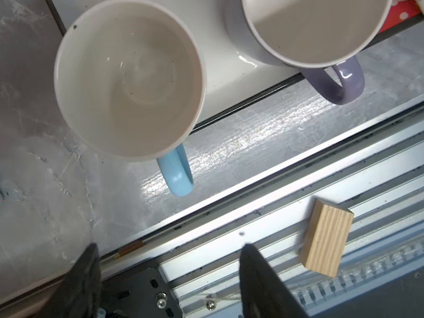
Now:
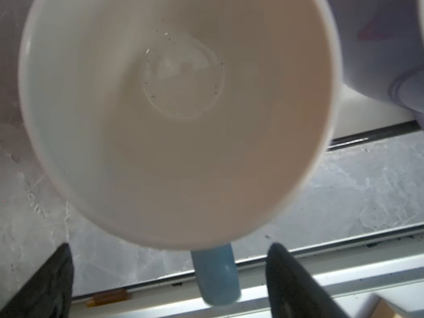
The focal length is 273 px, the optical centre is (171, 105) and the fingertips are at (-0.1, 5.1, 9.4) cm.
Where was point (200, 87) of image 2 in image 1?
[161, 80]
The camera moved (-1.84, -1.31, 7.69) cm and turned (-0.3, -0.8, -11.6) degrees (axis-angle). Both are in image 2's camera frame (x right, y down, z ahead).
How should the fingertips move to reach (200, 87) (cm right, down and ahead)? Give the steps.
Same point in image 1: (161, 80)
Lens distortion: small
Corrected for the turn = (161, 80) rotated by (0.3, 0.8, 11.6) degrees = (170, 77)
Parallax in x = 170 - 200 = -30 px
Pixels from centre = 170 - 171 = -1 px
Depth = (focal length * move right - pixels from centre * move ahead) / parallax = (273 * (-1.84) - (-1) * 7.69) / (-30) = (-502.32 - (-7.69)) / (-30) = -494.63 / (-30) = 16.5 cm
Right of the camera = (x - centre x) * depth / focal length = (200 - 171) * 16.5 / 273 = 1.8 cm
Down from the camera = (y - centre y) * depth / focal length = (87 - 105) * 16.5 / 273 = -1.1 cm
Offset = (right, down, depth) - fingertips = (1.8, -1.1, 16.5) - (-0.1, 5.1, 9.4) = (1.9, -6.2, 7.1) cm
Would closing now pinch that exact spot? no
